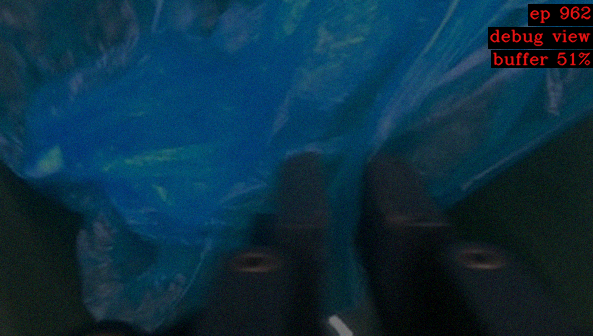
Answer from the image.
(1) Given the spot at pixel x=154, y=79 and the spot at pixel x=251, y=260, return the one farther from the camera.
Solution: The spot at pixel x=154, y=79
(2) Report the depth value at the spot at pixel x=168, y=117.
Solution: 106 mm
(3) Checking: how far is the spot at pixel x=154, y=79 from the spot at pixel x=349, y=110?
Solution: 50 mm
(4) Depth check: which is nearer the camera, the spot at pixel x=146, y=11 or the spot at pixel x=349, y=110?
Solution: The spot at pixel x=349, y=110
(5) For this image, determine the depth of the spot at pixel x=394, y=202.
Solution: 78 mm
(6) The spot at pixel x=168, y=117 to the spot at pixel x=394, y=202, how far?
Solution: 58 mm
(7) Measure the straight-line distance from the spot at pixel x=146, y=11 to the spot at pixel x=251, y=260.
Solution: 94 mm
